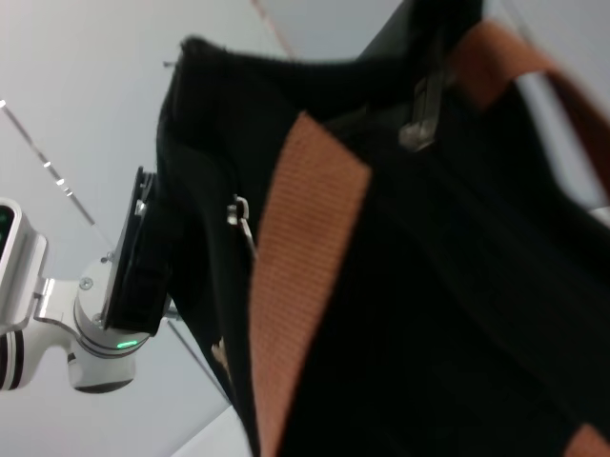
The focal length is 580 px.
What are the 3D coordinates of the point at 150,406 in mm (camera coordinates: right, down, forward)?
(-221, 242, 798)

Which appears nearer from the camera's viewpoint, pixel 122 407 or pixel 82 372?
pixel 82 372

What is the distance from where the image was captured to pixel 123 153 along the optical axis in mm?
822

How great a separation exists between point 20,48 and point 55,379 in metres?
0.446

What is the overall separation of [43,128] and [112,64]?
134mm

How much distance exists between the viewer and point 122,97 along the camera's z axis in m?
0.831

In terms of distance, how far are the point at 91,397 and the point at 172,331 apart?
0.432 ft

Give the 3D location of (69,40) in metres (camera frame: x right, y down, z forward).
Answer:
(-0.337, -0.264, 0.812)

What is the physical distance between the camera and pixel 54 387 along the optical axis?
757 mm

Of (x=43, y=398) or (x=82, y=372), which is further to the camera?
(x=43, y=398)

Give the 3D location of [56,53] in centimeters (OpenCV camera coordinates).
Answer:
(-35.1, -24.3, 80.4)

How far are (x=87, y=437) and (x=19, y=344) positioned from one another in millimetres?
457

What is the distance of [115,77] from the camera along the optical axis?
0.830 m

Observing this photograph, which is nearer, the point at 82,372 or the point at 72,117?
the point at 82,372

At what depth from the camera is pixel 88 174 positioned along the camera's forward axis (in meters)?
0.801

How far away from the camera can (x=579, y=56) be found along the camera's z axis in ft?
1.932

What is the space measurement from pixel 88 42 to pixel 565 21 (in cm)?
61.9

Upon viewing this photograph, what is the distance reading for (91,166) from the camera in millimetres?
804

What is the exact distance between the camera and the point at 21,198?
766 mm

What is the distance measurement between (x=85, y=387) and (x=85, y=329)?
57 mm

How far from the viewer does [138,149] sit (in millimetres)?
831
